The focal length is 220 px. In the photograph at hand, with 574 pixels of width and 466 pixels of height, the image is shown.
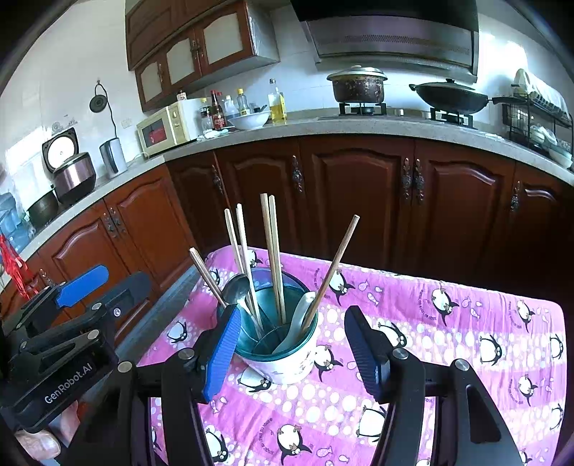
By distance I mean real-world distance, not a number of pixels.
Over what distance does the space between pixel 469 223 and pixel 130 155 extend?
6.672 feet

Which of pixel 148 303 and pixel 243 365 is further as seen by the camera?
pixel 148 303

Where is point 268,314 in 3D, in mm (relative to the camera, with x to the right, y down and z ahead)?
(-29, 84, 301)

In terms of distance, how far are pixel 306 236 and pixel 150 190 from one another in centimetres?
85.5

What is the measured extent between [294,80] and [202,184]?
81.3cm

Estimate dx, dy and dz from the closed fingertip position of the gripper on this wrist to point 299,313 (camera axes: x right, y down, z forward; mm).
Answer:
(10, 30, 115)

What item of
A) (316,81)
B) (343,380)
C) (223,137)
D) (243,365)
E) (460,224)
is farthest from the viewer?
(316,81)

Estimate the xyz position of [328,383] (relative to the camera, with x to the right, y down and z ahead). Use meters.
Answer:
(0.058, 0.187, 0.280)

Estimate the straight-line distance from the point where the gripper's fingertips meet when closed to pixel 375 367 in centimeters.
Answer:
6.4

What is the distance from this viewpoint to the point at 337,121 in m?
0.602

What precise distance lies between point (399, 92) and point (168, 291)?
1.740m

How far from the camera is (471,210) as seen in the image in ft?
1.876

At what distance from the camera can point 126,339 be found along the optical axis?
0.933 m

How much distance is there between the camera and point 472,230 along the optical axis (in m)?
0.608

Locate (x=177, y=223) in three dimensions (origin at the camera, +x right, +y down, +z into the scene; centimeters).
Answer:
(-67.1, -18.8, 119.7)

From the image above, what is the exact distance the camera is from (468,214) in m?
0.585

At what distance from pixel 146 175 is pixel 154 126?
1.647ft

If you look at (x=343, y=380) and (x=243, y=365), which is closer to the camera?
(x=343, y=380)

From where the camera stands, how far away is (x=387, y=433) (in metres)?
0.045

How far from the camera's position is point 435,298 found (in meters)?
0.308

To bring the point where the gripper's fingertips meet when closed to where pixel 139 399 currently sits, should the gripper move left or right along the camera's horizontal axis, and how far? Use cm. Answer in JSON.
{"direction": "left", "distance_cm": 5.8}

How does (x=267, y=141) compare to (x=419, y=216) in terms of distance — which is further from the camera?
(x=267, y=141)

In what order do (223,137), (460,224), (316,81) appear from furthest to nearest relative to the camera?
(316,81) → (223,137) → (460,224)

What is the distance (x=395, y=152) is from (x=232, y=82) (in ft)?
3.997

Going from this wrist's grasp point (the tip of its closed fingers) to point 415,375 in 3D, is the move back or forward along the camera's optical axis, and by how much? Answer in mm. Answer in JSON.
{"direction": "back", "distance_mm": 66}

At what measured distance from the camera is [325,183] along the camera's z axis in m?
0.779

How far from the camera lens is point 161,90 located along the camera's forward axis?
3.331 feet
